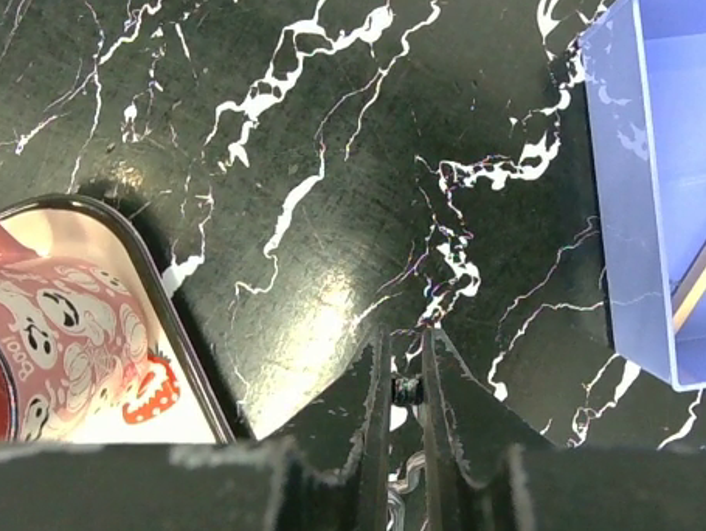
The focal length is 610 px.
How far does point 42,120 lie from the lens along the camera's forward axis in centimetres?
31.9

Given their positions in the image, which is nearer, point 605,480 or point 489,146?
point 605,480

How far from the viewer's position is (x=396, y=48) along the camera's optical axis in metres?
0.31

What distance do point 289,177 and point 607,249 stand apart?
16.7 cm

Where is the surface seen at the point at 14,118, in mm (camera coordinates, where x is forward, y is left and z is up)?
(319, 168, 74)

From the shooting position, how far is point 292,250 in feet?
1.04

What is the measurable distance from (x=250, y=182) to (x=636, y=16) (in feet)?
0.64

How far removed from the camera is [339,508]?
2.50 inches

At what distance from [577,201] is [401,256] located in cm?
9.7

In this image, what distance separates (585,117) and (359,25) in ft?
0.41

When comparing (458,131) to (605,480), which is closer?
(605,480)

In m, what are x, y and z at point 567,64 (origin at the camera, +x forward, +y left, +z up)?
(0.303, -0.110, 0.104)

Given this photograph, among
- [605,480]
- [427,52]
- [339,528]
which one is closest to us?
[605,480]

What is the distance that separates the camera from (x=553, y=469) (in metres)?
0.04

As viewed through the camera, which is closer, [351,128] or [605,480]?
[605,480]

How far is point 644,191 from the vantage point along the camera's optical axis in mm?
245

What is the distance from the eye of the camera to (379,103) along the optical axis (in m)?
0.31

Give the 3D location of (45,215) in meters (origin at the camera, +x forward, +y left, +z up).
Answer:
(0.306, 0.147, 0.024)

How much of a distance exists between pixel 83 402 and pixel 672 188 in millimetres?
291

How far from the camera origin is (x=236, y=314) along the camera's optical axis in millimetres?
321

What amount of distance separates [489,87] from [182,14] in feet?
0.52

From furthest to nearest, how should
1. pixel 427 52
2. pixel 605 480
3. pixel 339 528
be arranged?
pixel 427 52, pixel 339 528, pixel 605 480

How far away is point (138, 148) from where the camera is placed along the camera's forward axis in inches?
12.49
